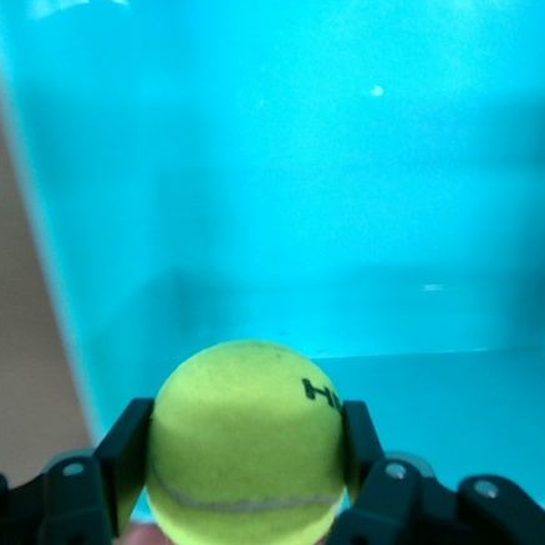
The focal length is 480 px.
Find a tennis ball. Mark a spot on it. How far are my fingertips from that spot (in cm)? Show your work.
Where the fingertips would meet: pixel (251, 423), depth: about 16.4 cm
Tennis ball: pixel (245, 439), depth: about 12.3 cm
Ahead = object depth - fingertip depth = 12.3 - 16.4 = -4.1 cm
Right of the fingertips: about 0.1 cm
Down from the fingertips: about -1.1 cm
Distance = sqrt(ahead^2 + right^2 + down^2) = sqrt((-4.1)^2 + 0.1^2 + (-1.1)^2) = 4.2 cm
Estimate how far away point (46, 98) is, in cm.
15.0
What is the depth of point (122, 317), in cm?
19.9
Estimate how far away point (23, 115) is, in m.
0.139
